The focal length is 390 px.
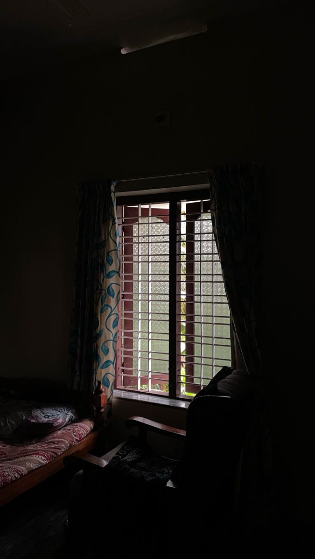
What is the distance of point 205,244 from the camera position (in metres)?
2.83

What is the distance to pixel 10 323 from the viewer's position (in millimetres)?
3480

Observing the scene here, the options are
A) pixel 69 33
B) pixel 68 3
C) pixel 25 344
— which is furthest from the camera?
pixel 25 344

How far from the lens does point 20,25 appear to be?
8.91 ft

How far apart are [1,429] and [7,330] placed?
1.10 meters

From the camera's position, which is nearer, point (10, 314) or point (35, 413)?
point (35, 413)

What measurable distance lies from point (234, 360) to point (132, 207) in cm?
146

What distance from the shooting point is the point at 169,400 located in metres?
2.86

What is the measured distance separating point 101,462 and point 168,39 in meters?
2.81

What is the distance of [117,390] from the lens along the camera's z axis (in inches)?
122

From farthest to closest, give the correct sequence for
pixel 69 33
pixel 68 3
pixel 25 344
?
pixel 25 344
pixel 69 33
pixel 68 3

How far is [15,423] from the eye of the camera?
103 inches

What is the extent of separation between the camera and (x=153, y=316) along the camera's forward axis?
3.05m

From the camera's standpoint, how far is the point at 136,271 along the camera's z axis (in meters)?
3.17

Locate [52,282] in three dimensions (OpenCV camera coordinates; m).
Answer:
(-0.88, 0.03, 3.28)

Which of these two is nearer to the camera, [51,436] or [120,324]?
[51,436]

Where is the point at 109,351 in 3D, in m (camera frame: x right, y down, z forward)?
(-0.36, 0.55, 2.95)

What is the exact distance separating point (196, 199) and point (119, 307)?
1.03 meters

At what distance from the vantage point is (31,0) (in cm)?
247

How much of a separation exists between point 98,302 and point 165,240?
2.30 ft

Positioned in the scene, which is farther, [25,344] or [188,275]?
[25,344]

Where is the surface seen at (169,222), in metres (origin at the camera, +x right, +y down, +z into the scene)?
(0.09, -0.43, 2.95)

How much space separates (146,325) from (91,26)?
2188mm
